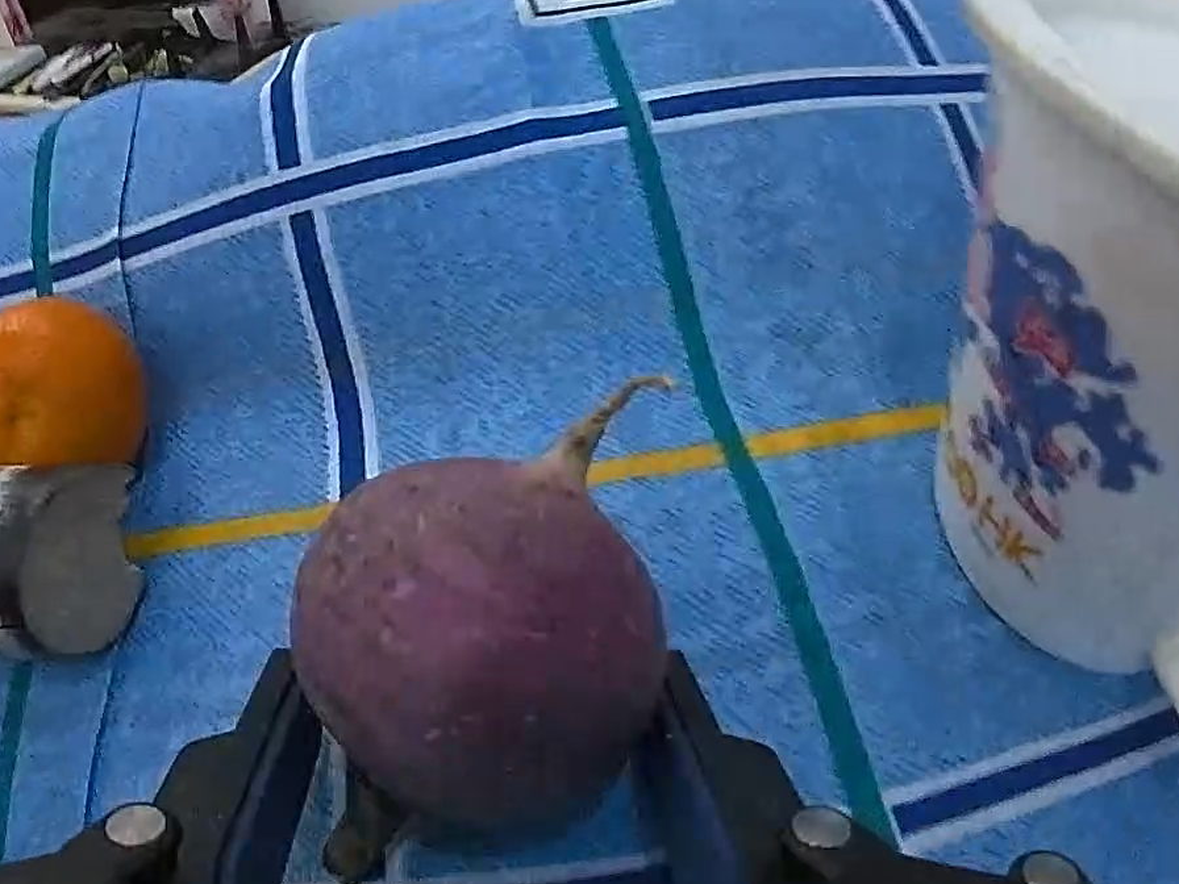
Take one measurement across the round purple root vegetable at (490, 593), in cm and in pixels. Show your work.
Physical span ≈ 4.8 cm
Edge pixels: (451, 459), (558, 820)
Span in the image = √((558 - 451)² + (820 - 459)²) = 377 px
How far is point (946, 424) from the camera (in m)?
0.13
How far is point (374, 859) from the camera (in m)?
0.11
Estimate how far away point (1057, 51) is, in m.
0.07
